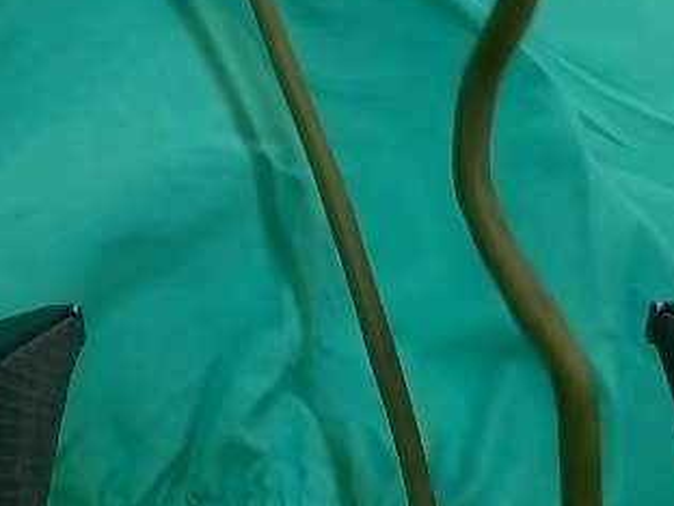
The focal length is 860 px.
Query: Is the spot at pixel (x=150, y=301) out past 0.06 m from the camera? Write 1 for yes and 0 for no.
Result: 1
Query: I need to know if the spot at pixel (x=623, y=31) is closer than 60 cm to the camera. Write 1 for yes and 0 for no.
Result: 1
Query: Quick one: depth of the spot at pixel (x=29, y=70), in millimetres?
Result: Somewhere near 152 mm.
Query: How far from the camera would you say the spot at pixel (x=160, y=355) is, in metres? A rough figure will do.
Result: The spot at pixel (x=160, y=355) sits about 0.14 m away.
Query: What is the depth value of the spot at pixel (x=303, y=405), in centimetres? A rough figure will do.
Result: I'd estimate 15 cm.
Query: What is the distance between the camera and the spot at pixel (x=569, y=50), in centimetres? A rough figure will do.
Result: Close to 23 cm.
